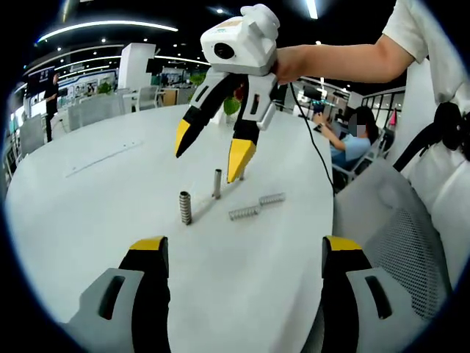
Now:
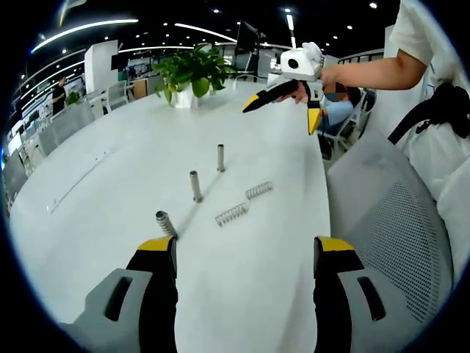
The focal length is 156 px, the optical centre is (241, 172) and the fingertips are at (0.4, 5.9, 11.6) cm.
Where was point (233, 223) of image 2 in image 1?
[245, 222]
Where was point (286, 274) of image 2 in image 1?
[290, 277]
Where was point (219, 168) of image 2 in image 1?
[239, 177]
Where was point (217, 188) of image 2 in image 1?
[234, 192]
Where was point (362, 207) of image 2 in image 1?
[367, 232]
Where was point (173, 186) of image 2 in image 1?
[193, 183]
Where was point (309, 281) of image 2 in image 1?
[314, 283]
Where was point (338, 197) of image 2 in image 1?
[344, 222]
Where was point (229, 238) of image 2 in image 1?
[239, 232]
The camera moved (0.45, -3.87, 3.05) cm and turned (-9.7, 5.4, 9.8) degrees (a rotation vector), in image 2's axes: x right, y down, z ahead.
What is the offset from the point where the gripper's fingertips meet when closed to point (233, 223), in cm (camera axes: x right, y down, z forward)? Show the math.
Same point in image 1: (245, 222)
Lens distortion: small
With the camera's turn undone = (245, 222) rotated by (9.7, -5.4, -9.8) degrees = (236, 194)
Disparity in y = 194 - 223 = -29 px
Pixels from centre = 194 - 172 = 22 px
Depth = (focal length · move down - pixels from centre · move ahead) / disparity = (156 · (-3.87) - 22 · 3.05) / (-29) = (-603.72 - 67.1) / (-29) = -670.82 / (-29) = 23.1 cm
Right of the camera ≈ -1.3 cm
Down from the camera ≈ 8.0 cm
From the fingertips = (right, down, depth) - fingertips = (-1.3, 8.0, 23.1) - (0.4, 5.9, 11.6) = (-1.7, 2.1, 11.5) cm
Between the fingers? no
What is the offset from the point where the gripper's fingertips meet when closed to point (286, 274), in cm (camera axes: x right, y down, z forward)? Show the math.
Same point in image 1: (290, 277)
Lens distortion: too large to triangulate
Depth by eye ≈ 16.4 cm
Right of the camera ≈ 5.8 cm
Down from the camera ≈ 13.3 cm
From the fingertips = (right, down, depth) - fingertips = (5.8, 13.3, 16.4) - (0.4, 5.9, 11.6) = (5.4, 7.4, 4.8) cm
Between the fingers? no
